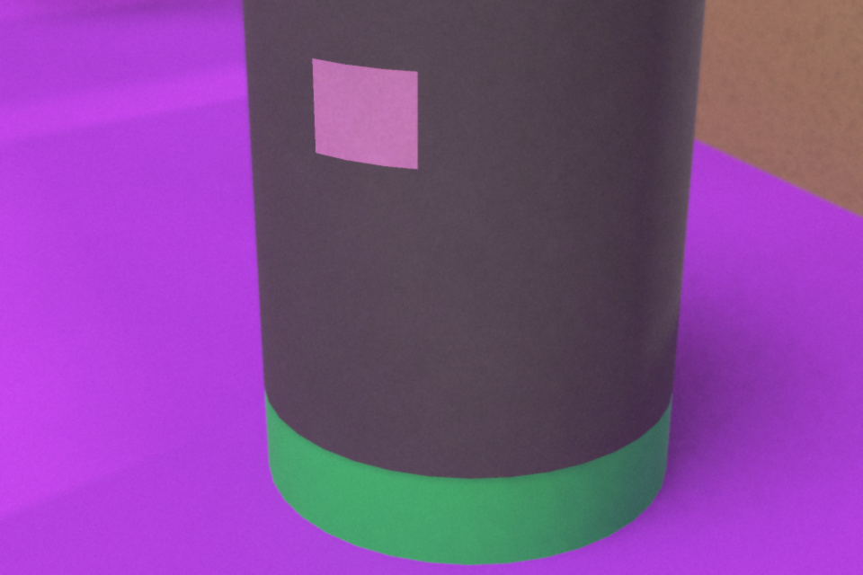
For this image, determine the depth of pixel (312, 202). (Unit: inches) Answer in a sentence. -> It's about 7.2 in away.
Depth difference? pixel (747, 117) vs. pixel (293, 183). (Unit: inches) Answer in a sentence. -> The gap is 7.2 in.
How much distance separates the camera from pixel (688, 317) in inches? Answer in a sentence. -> I'd estimate 10.9 in.
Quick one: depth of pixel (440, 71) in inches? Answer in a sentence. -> Pixel (440, 71) sits about 6.6 in away.
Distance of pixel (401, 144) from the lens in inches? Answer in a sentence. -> The depth is 6.8 in.
